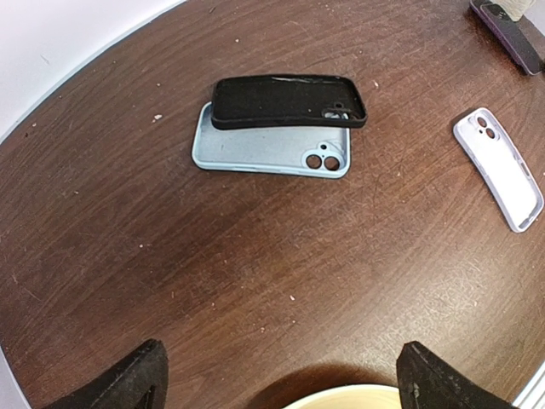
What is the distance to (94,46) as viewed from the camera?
317 mm

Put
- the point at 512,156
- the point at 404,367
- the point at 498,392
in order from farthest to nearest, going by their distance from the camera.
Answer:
1. the point at 512,156
2. the point at 498,392
3. the point at 404,367

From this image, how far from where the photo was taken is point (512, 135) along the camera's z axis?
28.9cm

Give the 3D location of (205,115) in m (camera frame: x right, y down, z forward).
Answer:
(-0.077, -0.101, 0.281)

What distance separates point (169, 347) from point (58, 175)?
241 mm

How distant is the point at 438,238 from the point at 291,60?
0.839 feet

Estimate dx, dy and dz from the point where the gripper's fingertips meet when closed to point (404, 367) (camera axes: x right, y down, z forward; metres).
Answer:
(0.044, 0.003, -0.007)

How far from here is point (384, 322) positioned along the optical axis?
0.242 metres

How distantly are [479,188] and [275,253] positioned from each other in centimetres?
23.9

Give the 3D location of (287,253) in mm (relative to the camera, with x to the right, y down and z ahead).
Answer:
(7, 36, 256)

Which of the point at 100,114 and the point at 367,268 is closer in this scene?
the point at 367,268

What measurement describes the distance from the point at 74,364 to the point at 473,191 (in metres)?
0.481

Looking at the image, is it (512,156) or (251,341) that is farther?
(512,156)

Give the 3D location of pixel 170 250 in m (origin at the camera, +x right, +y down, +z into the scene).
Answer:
(-0.103, 0.036, 0.256)

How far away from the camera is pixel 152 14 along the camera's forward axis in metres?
0.332

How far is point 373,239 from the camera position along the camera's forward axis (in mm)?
259

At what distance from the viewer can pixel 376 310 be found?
244 millimetres

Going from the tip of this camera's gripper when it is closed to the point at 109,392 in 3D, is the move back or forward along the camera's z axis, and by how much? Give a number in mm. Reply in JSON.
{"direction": "back", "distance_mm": 36}

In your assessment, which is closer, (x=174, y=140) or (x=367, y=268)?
(x=367, y=268)

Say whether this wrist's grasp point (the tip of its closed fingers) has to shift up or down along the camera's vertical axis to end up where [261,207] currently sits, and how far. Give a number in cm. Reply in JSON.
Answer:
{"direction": "up", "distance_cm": 5.8}

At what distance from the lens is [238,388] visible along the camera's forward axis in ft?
0.746

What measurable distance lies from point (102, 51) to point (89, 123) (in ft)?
0.428

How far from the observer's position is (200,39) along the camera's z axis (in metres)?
0.314

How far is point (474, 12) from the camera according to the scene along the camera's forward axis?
347 millimetres

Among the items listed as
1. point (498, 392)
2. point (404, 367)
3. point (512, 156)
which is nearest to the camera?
point (404, 367)

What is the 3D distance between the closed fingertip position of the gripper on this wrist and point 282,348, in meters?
0.159

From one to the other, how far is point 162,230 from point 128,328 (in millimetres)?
104
